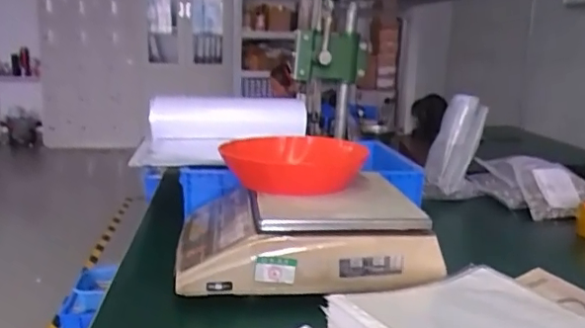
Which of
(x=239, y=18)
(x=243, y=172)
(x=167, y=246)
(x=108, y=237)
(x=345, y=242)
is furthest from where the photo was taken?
(x=239, y=18)

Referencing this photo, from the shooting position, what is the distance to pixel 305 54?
1.255m

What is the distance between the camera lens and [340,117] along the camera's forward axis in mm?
1365

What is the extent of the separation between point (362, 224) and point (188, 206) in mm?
314

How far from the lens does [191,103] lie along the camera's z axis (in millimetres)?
1032

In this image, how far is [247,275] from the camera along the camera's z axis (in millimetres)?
630

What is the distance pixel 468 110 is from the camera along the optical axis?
3.464 feet

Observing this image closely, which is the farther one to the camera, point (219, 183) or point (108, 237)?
point (108, 237)

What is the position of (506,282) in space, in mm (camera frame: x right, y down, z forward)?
(245, 135, 641)

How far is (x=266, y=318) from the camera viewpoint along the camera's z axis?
655 millimetres

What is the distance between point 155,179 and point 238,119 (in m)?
1.072

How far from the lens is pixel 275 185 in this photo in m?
0.713

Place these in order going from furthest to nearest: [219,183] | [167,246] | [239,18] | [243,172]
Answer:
[239,18], [167,246], [219,183], [243,172]

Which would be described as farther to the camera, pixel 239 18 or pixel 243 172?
pixel 239 18

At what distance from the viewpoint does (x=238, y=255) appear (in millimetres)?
625

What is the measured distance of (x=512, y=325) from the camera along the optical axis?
21.83 inches

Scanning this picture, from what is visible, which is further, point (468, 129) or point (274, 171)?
point (468, 129)

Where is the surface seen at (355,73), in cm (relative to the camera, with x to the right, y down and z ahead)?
(14.6, -21.1, 130.3)

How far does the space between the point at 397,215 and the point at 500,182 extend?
0.531 meters

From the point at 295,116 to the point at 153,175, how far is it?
1.132 metres

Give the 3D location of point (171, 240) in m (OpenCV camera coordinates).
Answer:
(-0.224, 0.142, 1.036)

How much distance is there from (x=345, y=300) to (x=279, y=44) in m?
2.355

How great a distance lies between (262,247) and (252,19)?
2.389m
